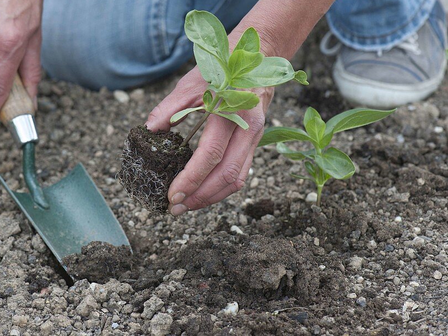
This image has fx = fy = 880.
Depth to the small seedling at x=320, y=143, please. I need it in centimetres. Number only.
89.1

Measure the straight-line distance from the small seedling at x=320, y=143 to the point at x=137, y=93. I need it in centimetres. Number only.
35.7

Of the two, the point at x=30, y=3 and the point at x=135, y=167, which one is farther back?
point at x=30, y=3

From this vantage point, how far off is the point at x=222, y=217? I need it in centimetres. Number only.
95.1

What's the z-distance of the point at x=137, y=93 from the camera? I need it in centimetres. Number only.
118.8

